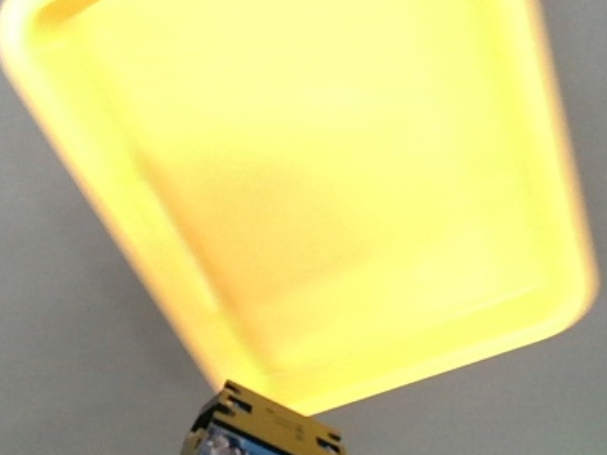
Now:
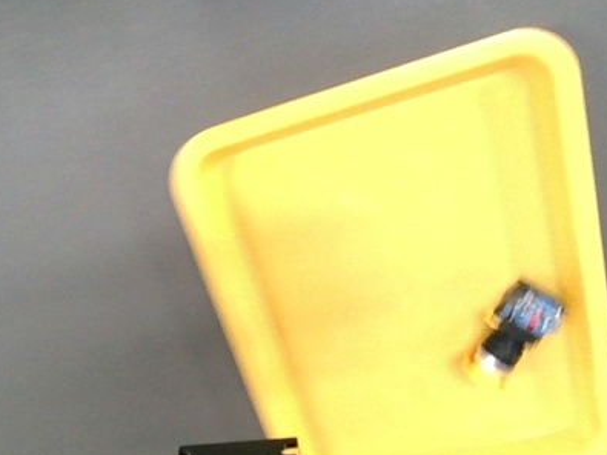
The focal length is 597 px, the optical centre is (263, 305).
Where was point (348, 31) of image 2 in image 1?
out of view
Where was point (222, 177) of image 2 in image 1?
[73, 45]
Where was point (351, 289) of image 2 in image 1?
[259, 164]
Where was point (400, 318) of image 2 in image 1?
[323, 191]
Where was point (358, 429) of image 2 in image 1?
[300, 328]
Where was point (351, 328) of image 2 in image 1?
[268, 211]
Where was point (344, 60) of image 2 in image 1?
out of view
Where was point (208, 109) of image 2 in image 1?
out of view
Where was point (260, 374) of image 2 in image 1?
[171, 282]
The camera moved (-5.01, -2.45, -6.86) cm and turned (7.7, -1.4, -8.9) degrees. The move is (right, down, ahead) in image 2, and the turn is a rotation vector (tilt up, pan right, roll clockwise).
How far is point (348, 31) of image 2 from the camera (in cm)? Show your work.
Match in image 1: out of view, so can't triangulate
Depth by eye ≈ 38.6 cm
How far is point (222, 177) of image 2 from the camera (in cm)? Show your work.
Match in image 1: (73, 45)
Lens distortion: small
Without the rotation = (73, 45) rotated by (-7.7, 1.4, 8.9) degrees = (132, 114)
Shift in x = 132 − 222 = -90 px
Pixels from centre = 132 − 263 = -131 px
Depth = (focal length × move right − pixels from centre × move ahead) / shift = (597 × (-5.01) − (-131) × (-6.86)) / (-90) = (-2990.97 − 898.66) / (-90) = -3889.63 / (-90) = 43.2 cm
